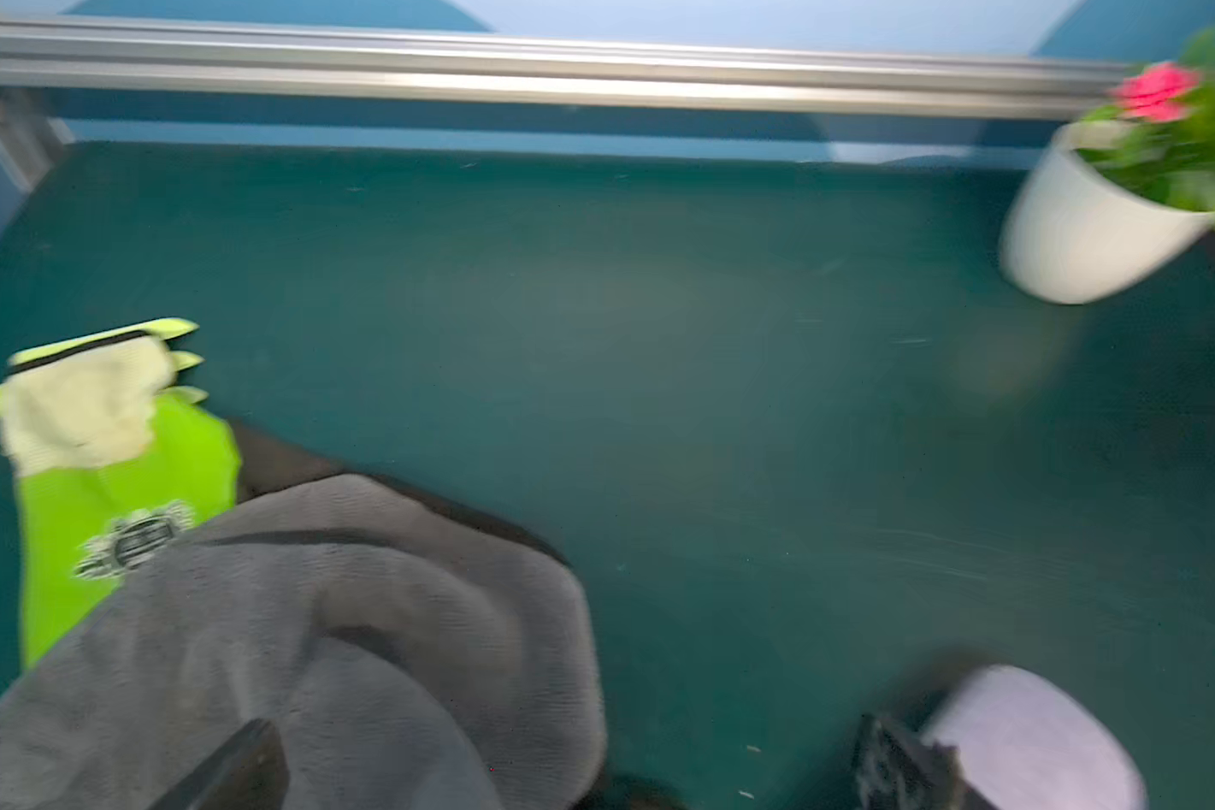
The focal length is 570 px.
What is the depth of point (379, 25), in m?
0.42
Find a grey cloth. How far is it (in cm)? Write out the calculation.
Location: (333, 613)
Opposite edges: (29, 671), (596, 671)
Size in pixels = 596 - 29 = 567 px
Actual size ≈ 20.3 cm
Distance from the camera = focal length × actual size / size in pixels = 570 × 20.3 / 567 = 20.4 cm
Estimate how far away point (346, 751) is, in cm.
18.0
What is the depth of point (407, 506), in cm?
24.7
